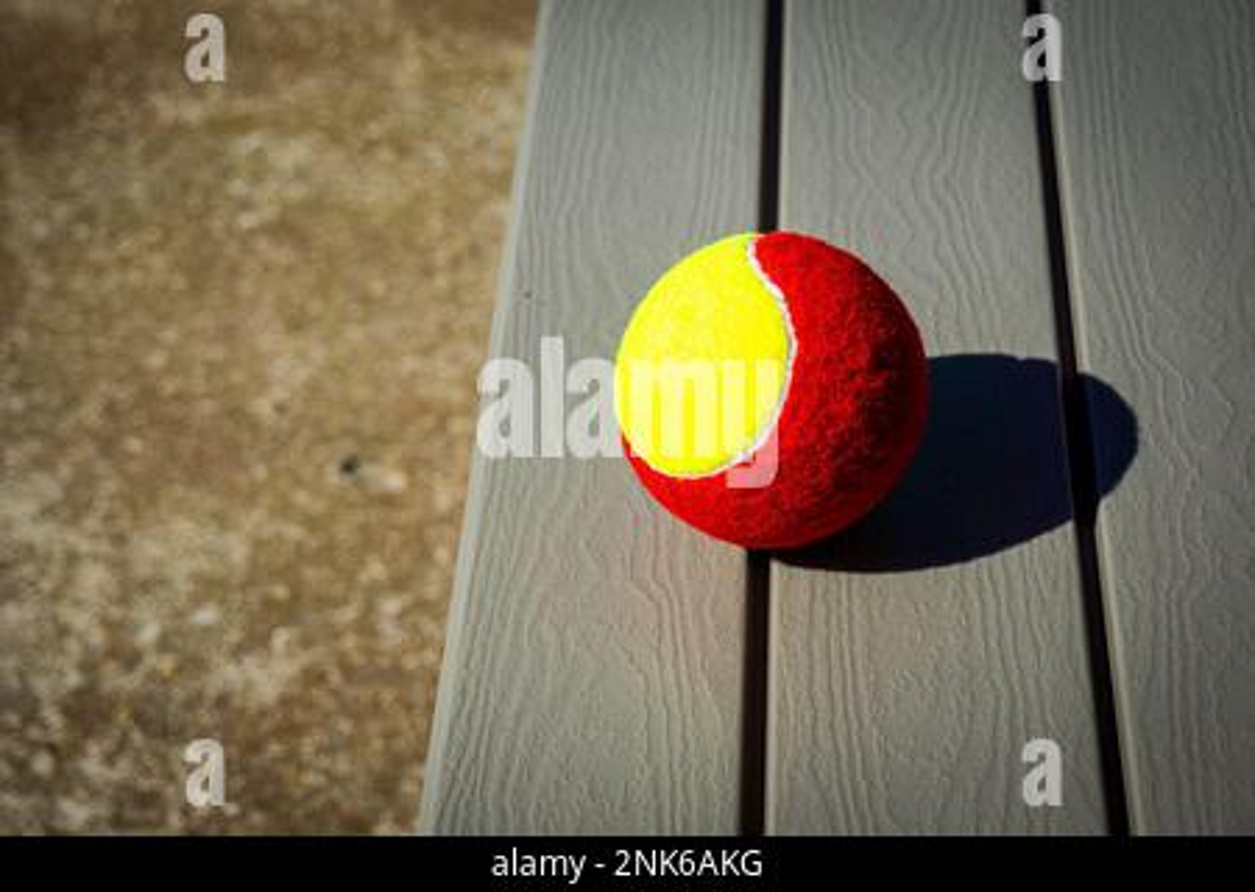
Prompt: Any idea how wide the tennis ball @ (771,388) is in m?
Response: 0.068 m

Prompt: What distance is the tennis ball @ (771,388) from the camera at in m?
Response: 0.332 m

